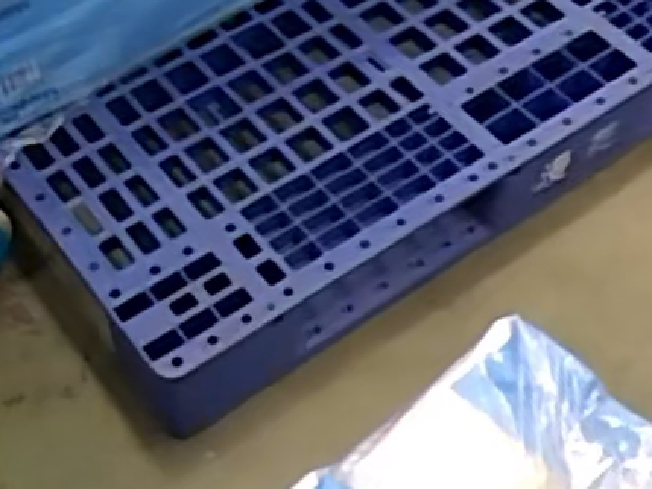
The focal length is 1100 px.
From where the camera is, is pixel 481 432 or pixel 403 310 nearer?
pixel 481 432

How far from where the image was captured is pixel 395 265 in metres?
1.44

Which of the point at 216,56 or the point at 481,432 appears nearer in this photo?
the point at 481,432

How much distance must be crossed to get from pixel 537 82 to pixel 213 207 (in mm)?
480

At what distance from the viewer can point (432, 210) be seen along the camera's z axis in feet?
4.45

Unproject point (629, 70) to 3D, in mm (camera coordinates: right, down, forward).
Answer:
(413, -238, 1527)

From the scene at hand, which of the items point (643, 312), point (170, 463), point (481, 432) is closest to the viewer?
point (481, 432)

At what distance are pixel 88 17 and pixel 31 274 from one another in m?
0.35

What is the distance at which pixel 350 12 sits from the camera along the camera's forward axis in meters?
1.57

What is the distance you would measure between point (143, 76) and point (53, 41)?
150mm

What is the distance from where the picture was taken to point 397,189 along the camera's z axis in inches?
54.33

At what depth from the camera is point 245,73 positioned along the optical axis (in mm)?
1504

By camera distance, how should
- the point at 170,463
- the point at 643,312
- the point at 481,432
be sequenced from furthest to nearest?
the point at 643,312 → the point at 170,463 → the point at 481,432

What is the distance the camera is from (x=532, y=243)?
1.47 m

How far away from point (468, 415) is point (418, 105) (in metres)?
0.96

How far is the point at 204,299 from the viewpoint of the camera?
4.131 ft

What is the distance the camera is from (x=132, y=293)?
1.26m

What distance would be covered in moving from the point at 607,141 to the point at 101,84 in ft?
2.26

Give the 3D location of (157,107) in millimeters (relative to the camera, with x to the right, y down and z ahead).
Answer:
(-227, -185, 1460)

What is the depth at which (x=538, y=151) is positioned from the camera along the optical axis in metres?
1.42

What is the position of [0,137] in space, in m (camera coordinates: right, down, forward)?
(-0.415, -0.136, 1.371)

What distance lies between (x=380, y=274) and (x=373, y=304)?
0.04m

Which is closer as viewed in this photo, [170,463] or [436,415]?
[436,415]
